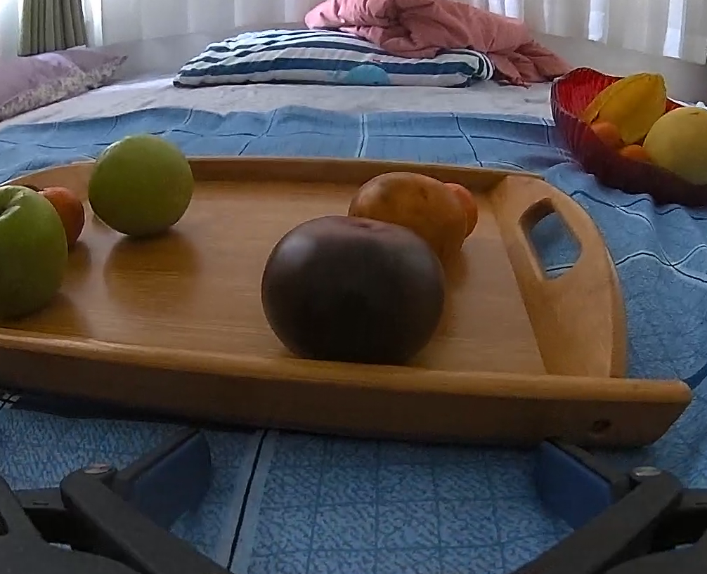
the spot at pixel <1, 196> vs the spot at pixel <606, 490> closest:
The spot at pixel <606, 490>.
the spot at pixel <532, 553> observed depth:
12 cm.
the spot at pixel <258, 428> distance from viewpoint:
16 cm.
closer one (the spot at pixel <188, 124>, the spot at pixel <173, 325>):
The spot at pixel <173, 325>.
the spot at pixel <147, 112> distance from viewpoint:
59 cm.
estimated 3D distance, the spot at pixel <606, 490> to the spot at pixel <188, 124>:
58 cm.
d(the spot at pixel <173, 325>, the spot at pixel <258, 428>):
7 cm.
